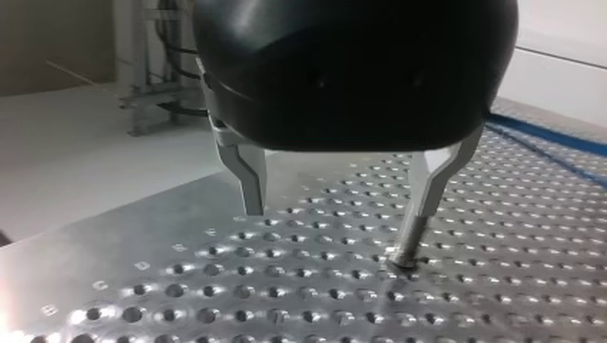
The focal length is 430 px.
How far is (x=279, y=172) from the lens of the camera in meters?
0.30

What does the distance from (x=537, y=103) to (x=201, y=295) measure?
1.02 m

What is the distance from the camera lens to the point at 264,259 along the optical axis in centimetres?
21.4

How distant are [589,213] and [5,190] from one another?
157.7 cm

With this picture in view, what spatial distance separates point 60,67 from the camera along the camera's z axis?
2201 mm

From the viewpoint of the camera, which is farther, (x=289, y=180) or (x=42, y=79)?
(x=42, y=79)

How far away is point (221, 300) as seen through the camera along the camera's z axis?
185mm

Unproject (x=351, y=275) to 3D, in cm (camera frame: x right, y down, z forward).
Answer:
(2.1, 4.4, 21.4)

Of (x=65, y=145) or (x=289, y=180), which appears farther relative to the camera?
(x=65, y=145)

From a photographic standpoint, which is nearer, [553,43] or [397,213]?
[397,213]

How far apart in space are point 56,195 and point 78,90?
3.493 ft

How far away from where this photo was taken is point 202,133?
201.0 centimetres

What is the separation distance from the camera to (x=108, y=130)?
1.88 meters

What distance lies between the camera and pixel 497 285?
0.744 ft

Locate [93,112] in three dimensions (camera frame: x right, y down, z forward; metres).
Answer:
(-1.004, -0.342, 2.042)

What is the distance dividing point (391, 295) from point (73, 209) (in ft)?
4.51

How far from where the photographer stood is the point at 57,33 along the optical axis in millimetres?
2126
